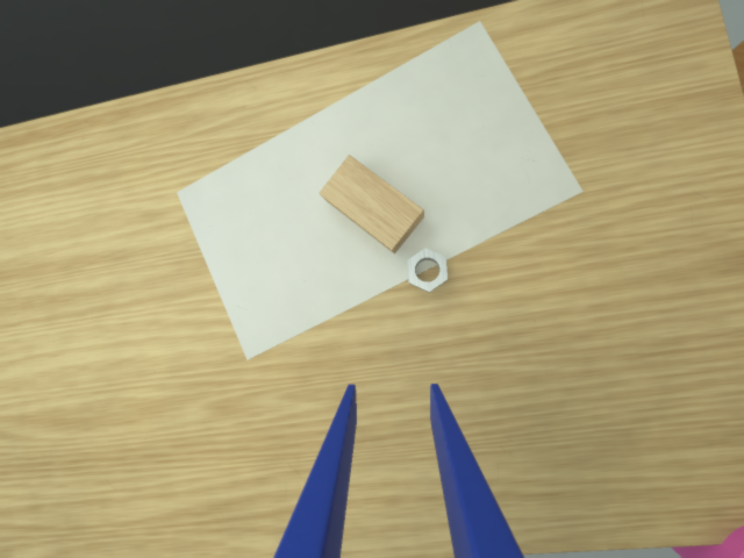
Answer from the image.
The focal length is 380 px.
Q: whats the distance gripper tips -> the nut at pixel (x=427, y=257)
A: approximately 26.7 centimetres
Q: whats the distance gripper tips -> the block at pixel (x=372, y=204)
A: approximately 28.3 centimetres
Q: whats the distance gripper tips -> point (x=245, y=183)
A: approximately 38.1 centimetres
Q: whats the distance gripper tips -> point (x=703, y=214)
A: approximately 40.7 centimetres
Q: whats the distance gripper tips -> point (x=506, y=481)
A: approximately 31.8 centimetres
